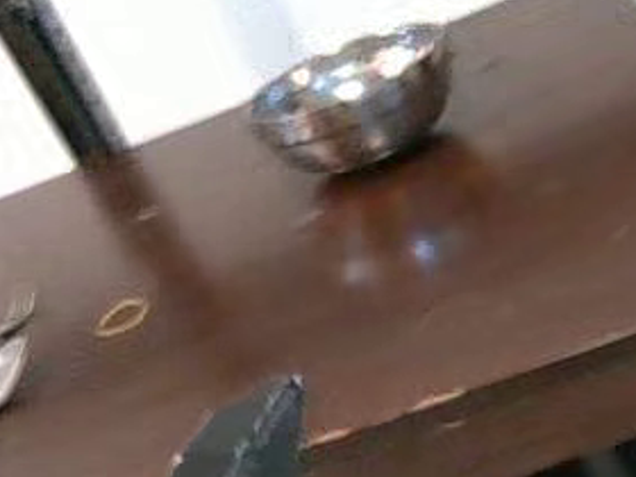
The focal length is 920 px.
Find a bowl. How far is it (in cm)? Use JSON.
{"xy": [350, 110], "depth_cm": 58.5}
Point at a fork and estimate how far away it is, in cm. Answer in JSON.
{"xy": [21, 303], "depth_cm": 64.9}
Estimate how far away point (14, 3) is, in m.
0.983
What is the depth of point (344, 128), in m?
0.589
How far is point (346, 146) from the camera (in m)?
0.596
